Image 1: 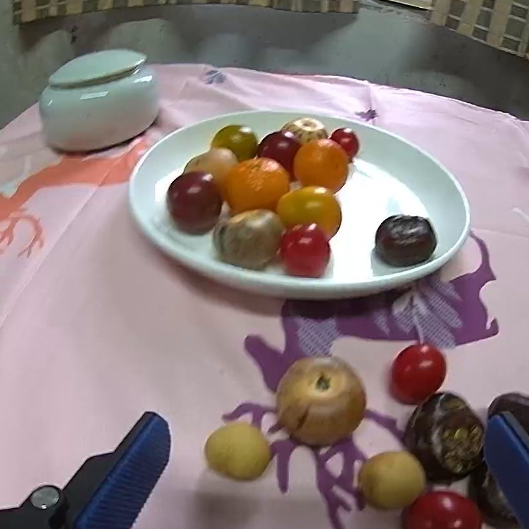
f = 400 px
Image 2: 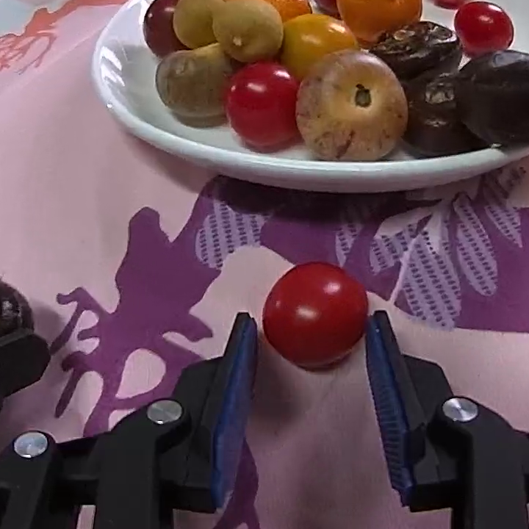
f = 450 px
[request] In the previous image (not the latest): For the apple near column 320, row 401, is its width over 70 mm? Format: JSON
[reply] {"answer": false}
